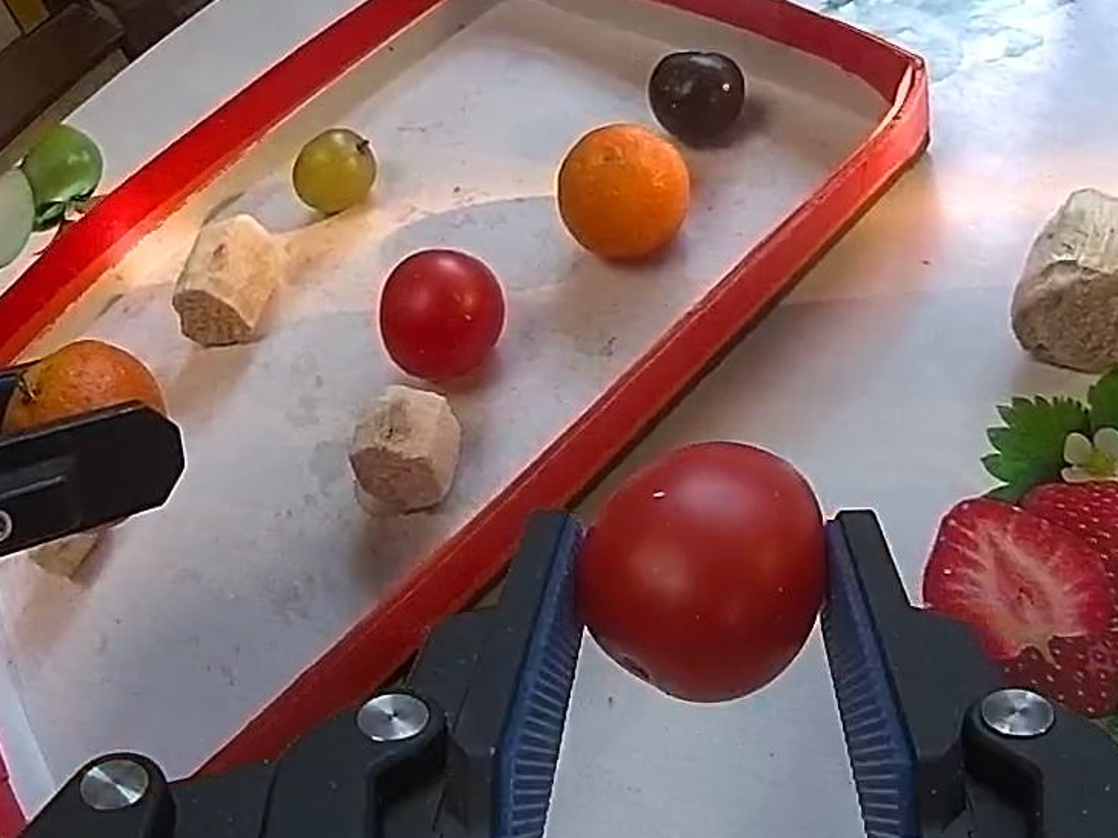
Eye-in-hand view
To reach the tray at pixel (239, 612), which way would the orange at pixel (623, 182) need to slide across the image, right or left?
Left
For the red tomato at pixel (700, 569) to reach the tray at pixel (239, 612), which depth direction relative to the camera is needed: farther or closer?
Farther
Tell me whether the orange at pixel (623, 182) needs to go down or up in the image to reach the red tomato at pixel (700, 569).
Down
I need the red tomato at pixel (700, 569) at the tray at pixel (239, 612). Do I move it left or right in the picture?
Left
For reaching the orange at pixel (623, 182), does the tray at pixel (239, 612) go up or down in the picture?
Up
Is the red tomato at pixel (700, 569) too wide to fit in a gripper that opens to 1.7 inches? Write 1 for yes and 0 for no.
0
